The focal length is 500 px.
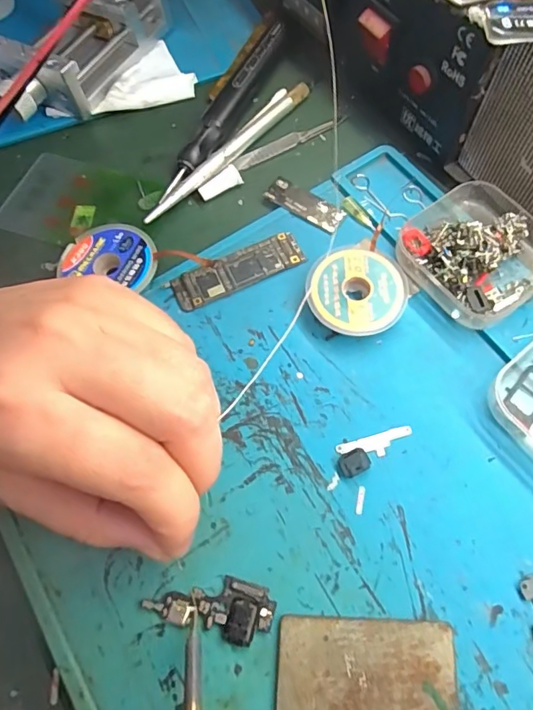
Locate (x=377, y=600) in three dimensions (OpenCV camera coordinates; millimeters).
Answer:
(41, 89, 192)

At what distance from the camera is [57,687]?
7.59 inches

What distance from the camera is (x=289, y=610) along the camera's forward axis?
0.193 m

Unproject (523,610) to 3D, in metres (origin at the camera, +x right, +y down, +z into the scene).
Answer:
(0.094, 0.092, 0.186)

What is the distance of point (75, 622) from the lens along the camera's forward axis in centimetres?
19.7

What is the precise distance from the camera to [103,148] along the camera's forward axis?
0.285 metres

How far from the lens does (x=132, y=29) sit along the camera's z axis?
289mm

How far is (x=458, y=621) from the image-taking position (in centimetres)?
18.8

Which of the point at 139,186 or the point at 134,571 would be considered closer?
the point at 134,571

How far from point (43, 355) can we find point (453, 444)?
159mm

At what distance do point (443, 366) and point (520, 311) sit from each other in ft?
0.153

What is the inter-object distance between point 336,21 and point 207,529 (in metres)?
0.263

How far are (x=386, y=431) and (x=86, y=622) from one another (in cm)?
13.1

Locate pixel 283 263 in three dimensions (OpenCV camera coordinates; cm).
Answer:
(0.9, -4.5, 24.3)

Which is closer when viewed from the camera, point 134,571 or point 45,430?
point 45,430

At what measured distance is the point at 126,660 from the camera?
0.630 feet

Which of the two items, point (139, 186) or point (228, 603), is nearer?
point (228, 603)

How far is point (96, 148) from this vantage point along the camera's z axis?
285 mm

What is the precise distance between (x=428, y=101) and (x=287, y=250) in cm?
10.3

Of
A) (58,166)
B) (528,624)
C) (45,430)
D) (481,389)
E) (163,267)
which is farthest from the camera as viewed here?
(58,166)

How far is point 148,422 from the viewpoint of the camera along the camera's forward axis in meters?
0.160

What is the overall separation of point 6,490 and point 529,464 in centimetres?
19.3

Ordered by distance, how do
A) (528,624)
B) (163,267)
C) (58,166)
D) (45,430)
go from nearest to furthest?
(45,430), (528,624), (163,267), (58,166)
